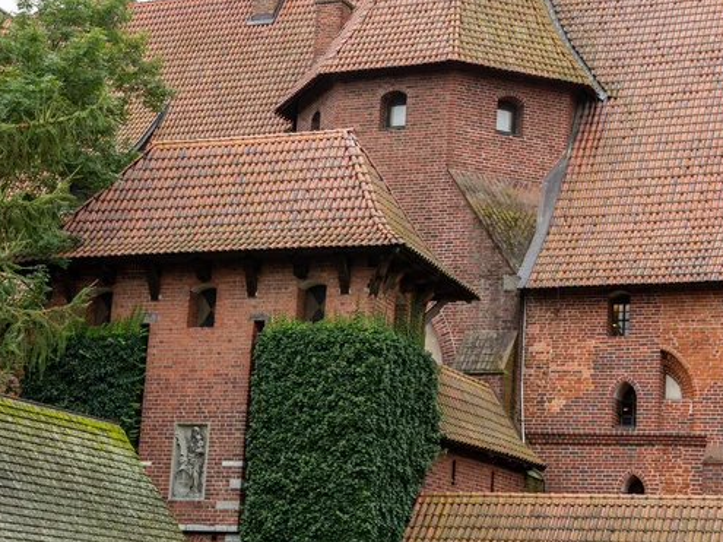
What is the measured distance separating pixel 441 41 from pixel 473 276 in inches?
165

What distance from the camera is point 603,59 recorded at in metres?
35.0

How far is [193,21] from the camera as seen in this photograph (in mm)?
41316

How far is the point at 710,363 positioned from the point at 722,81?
557 cm

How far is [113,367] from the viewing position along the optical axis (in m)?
27.2

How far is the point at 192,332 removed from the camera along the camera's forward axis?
27044 mm

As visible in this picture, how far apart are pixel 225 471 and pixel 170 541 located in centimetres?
161

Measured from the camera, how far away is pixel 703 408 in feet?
102

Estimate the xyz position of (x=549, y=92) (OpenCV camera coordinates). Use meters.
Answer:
(3.35, -3.17, 33.97)

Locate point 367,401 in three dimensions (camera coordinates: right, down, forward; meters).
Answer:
(0.08, 1.74, 25.55)

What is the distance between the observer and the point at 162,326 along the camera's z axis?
27.2 metres

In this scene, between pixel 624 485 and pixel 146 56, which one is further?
pixel 146 56

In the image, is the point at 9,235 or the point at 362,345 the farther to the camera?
the point at 362,345

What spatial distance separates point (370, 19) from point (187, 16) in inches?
326

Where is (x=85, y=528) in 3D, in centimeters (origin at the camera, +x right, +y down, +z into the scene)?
(-331, 309, 2292)

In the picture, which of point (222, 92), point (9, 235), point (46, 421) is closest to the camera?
point (9, 235)

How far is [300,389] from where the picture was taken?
25.9 meters

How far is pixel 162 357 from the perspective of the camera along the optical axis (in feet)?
89.0

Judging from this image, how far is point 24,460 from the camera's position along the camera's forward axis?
2325cm

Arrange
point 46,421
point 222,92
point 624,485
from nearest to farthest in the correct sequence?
point 46,421
point 624,485
point 222,92

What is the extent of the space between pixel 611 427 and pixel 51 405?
10.0 metres

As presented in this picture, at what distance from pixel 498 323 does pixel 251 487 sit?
7.67 meters

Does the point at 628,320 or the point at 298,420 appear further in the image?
the point at 628,320
